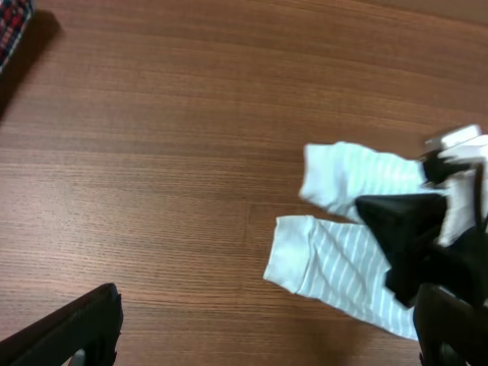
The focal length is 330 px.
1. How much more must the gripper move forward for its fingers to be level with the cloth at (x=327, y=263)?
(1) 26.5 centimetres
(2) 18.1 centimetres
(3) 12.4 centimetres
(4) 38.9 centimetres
(2) 18.1 centimetres
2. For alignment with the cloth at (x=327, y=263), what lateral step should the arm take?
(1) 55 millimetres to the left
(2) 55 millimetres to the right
(2) 55 millimetres to the right
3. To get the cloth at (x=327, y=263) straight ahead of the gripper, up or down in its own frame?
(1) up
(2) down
(2) down
